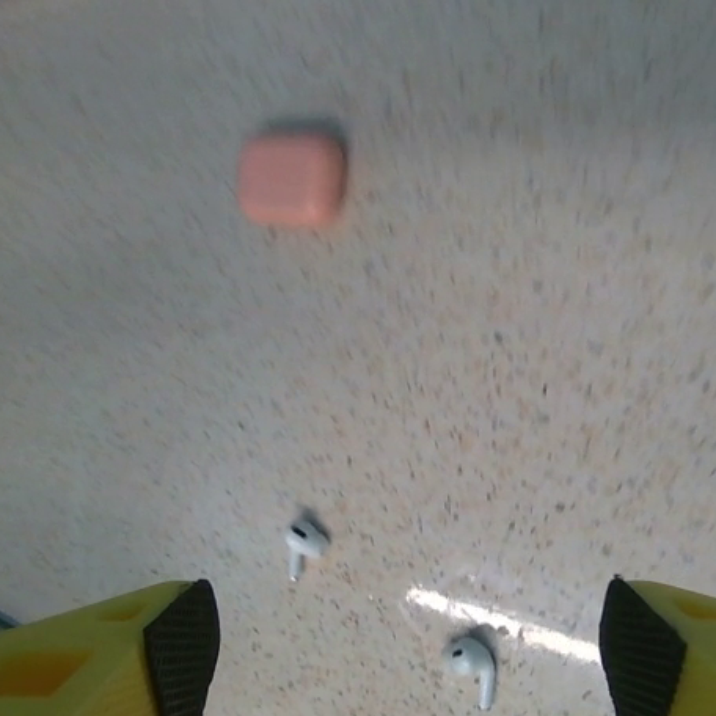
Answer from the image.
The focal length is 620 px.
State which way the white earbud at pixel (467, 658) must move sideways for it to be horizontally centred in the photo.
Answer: left
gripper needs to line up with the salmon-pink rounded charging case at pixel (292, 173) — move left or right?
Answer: left
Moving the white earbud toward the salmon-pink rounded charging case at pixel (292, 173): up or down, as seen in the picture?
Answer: up
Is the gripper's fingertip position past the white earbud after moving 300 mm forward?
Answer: yes
